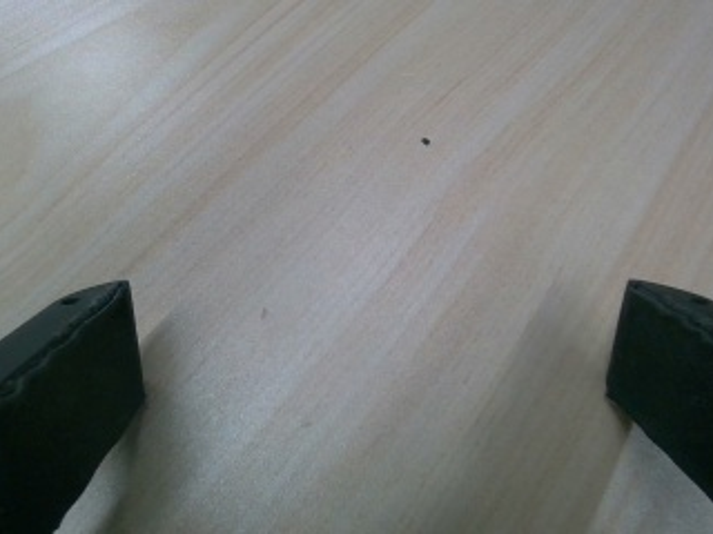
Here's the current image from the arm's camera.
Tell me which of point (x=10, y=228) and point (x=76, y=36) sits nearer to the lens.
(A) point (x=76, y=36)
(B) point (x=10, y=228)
(B)
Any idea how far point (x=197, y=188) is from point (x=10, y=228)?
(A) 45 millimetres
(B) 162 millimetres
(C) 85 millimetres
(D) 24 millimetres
(A)
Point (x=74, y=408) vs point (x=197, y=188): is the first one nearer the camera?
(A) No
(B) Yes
(B)
